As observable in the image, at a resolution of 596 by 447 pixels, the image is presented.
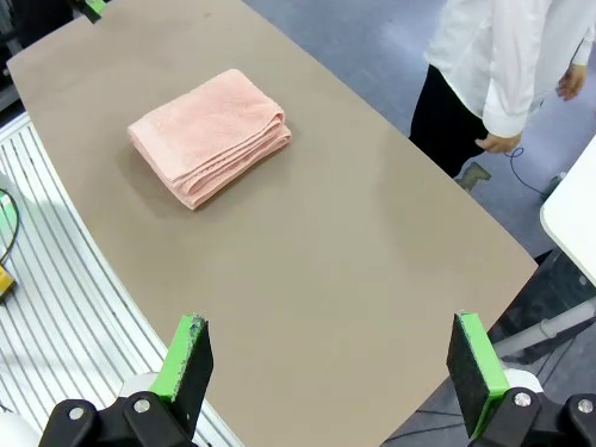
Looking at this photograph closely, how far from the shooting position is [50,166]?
3.039 feet

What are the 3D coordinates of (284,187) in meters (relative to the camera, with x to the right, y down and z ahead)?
(-0.025, -0.064, 0.768)

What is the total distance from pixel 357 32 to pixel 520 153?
1113 millimetres

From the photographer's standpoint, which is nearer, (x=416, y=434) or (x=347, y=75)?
(x=416, y=434)

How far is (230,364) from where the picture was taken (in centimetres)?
62.9

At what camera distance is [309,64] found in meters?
0.91

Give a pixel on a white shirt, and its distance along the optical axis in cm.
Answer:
(522,10), 59.7 cm

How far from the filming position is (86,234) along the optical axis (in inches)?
33.69

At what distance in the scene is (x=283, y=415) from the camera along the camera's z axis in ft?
1.96

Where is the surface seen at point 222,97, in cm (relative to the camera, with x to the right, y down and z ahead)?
(-14.3, -23.7, 77.8)

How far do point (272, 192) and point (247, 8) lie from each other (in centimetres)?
54.0

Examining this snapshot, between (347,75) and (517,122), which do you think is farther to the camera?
(347,75)

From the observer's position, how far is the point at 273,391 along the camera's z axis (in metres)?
0.61

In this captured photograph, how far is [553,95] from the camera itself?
218.8cm

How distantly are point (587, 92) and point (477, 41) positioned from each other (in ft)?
7.07

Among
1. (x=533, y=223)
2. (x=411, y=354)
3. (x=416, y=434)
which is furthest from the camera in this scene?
(x=533, y=223)

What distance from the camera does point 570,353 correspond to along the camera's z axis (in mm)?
1546

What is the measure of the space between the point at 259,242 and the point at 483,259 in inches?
15.76
